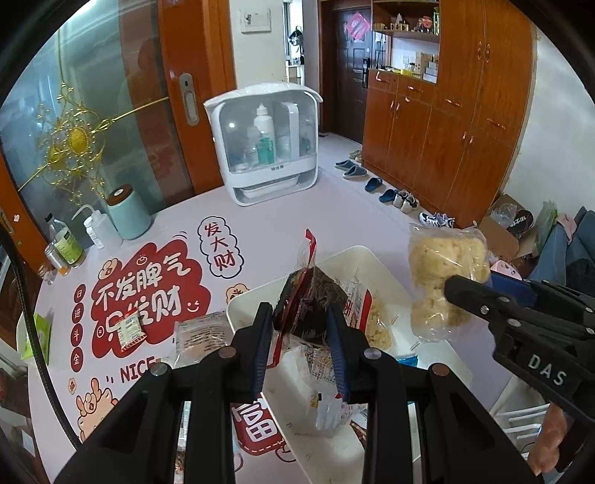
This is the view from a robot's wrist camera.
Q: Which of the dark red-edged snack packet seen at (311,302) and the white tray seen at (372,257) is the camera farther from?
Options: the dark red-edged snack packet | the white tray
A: the white tray
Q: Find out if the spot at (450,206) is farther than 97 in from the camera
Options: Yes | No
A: No
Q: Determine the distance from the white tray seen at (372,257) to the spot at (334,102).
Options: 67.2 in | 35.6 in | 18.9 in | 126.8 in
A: 126.8 in
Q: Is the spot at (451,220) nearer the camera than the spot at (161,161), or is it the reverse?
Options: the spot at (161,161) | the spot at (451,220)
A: the spot at (161,161)
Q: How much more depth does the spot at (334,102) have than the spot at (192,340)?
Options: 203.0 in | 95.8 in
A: 95.8 in
